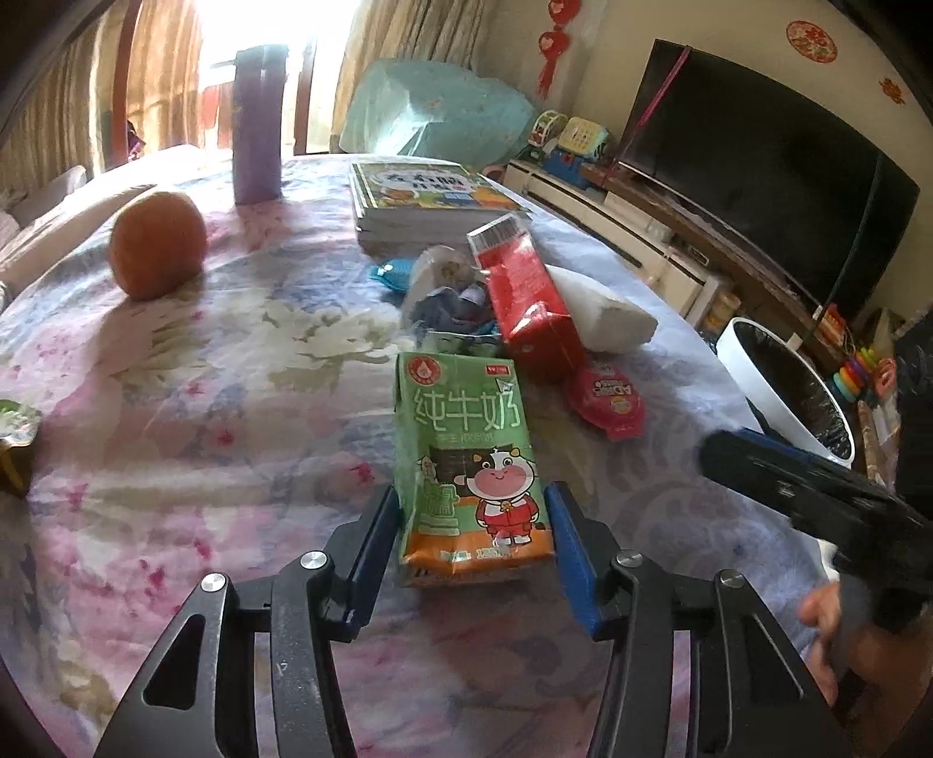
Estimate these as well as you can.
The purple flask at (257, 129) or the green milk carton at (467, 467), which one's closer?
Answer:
the green milk carton
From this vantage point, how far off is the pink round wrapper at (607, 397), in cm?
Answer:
approx. 17.6 cm
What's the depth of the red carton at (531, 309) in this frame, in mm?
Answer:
approx. 167 mm
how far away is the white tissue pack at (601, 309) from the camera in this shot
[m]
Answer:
approx. 0.183 m
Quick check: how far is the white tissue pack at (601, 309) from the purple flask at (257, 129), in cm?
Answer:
approx. 39.3 cm
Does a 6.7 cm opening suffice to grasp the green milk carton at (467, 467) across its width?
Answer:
yes
